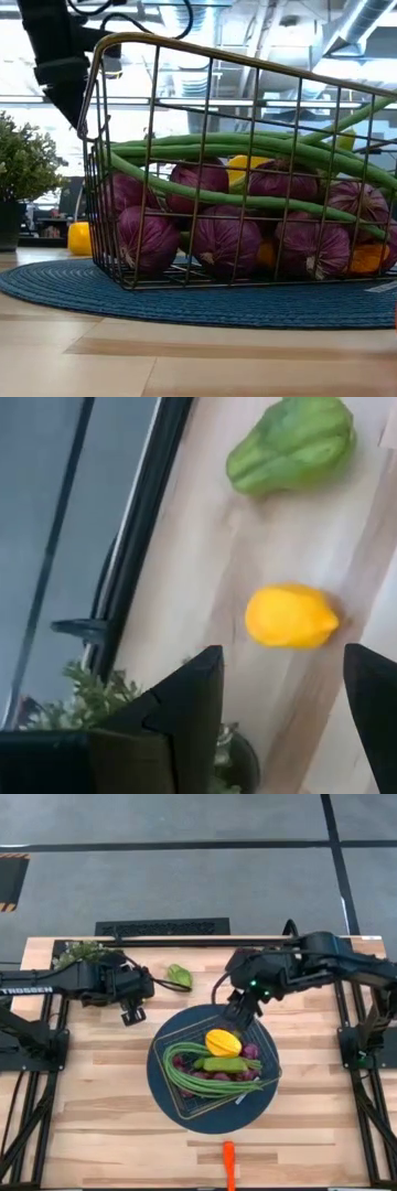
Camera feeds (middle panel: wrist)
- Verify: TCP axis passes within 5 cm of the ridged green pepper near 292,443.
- Nope.
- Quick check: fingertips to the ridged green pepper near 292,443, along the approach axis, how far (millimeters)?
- Something like 167 mm.
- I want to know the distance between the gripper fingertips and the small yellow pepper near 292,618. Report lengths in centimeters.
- That's about 14.3 cm.
